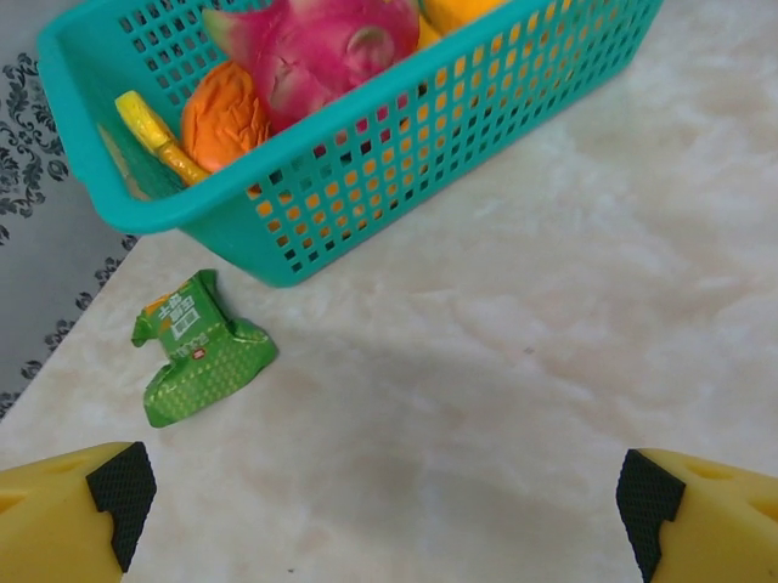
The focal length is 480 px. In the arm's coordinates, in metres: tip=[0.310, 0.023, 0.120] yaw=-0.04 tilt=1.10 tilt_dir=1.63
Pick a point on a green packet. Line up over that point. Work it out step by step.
Green packet: pixel (196, 352)
Spot straight below the gripper: (442, 554)
Offset right in the picture: about -0.118 m
Offset up in the picture: about 0.092 m
Picture right, in the arm's axes = (cos(yaw), sin(yaw)) = (cos(-0.04), sin(-0.04)) = (0.999, -0.040)
Picture up, in the arm's axes = (-sin(yaw), cos(yaw)) = (0.040, 0.999)
Move = offset right * picture right + offset up * picture up = -0.118 * (0.999, -0.040) + 0.092 * (0.040, 0.999) = (-0.114, 0.097) m
Target = tip + move = (0.310, 0.023) + (-0.114, 0.097) = (0.196, 0.120) m
Length of the move = sqrt((-0.114)^2 + 0.097^2) = 0.150 m
Lined up before the move (within 0.02 m)? 0.150 >= 0.02, so no
